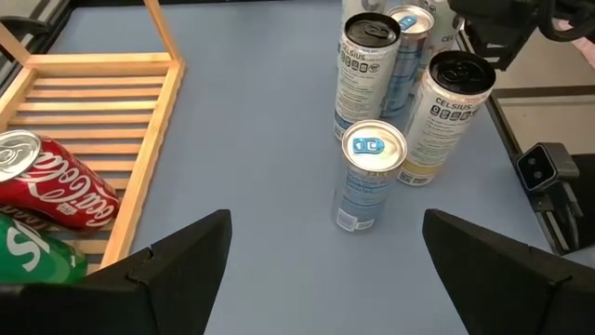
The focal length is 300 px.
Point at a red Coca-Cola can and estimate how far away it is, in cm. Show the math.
Position in the image: (50, 185)
Edges: (43, 213), (67, 151)
Span in the image = sqrt((67 - 43)**2 + (213 - 151)**2) = 66 px
True span ~ 6.0 cm
Distance from the camera = focal length * true span / span in the image = 300 * 6.0 / 66 = 27.3 cm
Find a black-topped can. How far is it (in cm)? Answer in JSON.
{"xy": [457, 83], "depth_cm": 25.1}
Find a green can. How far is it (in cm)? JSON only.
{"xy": [40, 260], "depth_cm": 24.9}
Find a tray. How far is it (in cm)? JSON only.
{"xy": [91, 99], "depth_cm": 45.6}
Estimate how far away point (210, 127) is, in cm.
42.5
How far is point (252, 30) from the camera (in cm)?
53.9
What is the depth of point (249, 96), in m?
0.46
